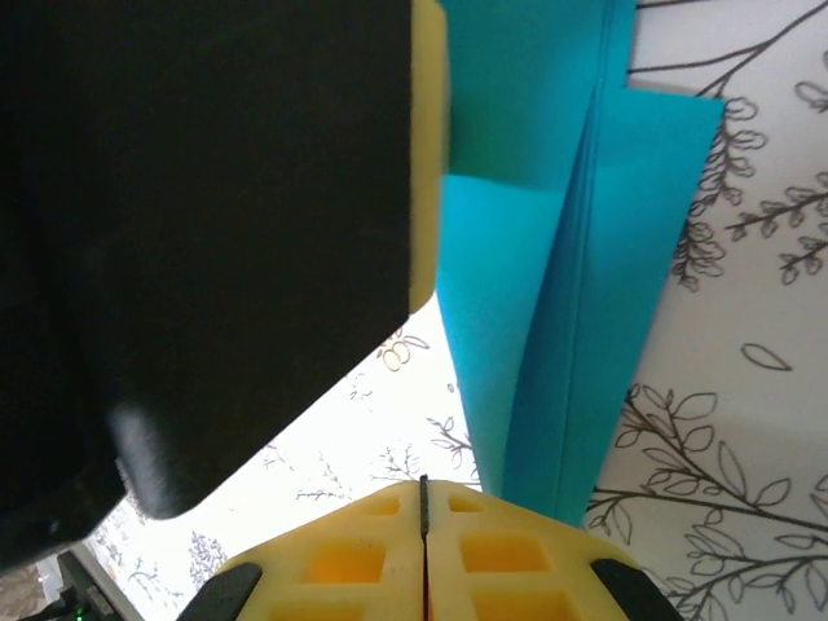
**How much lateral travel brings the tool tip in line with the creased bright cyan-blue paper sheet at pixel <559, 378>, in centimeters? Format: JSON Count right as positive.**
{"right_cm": 2.2}

